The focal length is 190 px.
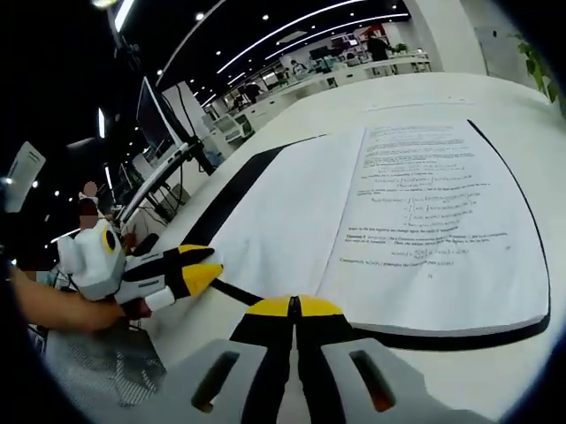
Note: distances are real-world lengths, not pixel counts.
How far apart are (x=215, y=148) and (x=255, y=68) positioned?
10.591 ft

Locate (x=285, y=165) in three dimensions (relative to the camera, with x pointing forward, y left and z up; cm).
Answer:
(30.7, 0.9, 8.6)

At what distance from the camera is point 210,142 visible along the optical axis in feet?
11.865

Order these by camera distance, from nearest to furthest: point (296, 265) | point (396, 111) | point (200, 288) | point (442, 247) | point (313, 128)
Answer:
point (442, 247) → point (296, 265) → point (200, 288) → point (396, 111) → point (313, 128)

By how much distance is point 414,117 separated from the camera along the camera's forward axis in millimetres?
244

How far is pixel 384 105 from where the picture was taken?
0.338m

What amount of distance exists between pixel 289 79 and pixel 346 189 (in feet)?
18.716

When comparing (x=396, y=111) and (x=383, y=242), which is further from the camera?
(x=396, y=111)

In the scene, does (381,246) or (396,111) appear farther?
(396,111)

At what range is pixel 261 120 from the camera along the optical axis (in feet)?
8.177

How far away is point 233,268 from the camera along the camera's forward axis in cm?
18.6

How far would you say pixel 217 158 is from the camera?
3644mm

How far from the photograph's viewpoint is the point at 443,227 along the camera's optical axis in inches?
3.91

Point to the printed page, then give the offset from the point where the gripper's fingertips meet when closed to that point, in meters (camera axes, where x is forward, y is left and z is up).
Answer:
[442, 212], offset (-0.019, -0.110, 0.065)

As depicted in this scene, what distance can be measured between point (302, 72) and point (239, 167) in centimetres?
575.8

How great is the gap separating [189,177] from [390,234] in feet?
6.942

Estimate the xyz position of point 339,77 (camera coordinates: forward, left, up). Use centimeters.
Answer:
(171.3, -57.7, 165.9)

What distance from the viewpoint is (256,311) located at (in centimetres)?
8.6
